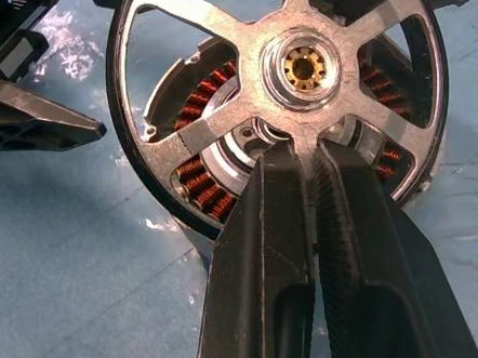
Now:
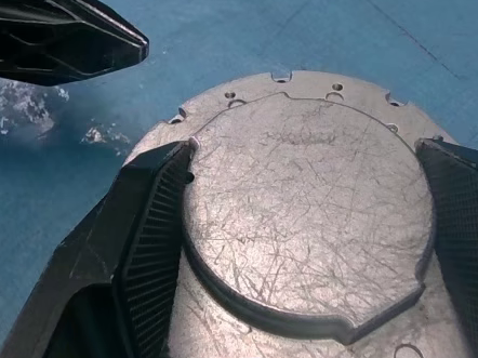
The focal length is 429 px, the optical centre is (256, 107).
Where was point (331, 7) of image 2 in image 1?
out of view
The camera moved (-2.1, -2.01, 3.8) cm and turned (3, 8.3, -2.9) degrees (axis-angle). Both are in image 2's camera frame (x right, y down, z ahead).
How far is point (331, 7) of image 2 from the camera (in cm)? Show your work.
Same point in image 1: out of view, so can't triangulate
Depth ≈ 21.4 cm
